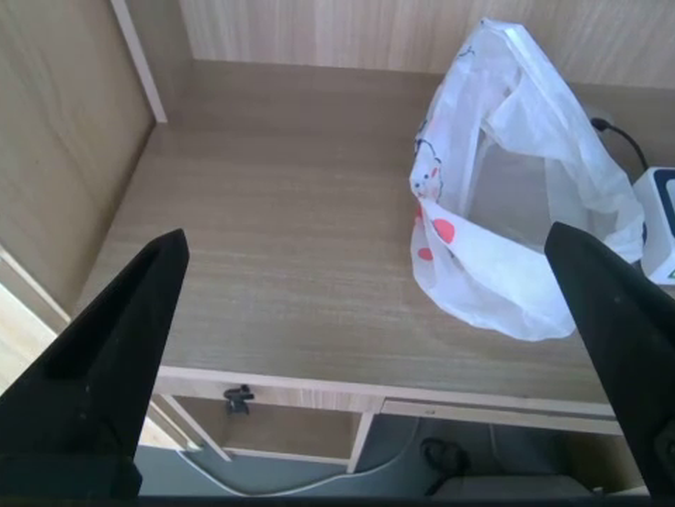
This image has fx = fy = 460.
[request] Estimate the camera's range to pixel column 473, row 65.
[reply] Close to 48.1 cm.
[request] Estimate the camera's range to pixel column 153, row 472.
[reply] Close to 98.0 cm.
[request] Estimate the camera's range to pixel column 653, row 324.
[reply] Close to 8.9 cm.
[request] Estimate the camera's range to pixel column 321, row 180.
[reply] Close to 54.2 cm.
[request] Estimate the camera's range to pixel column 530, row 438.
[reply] Close to 104.6 cm.
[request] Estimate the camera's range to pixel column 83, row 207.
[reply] Close to 47.0 cm.
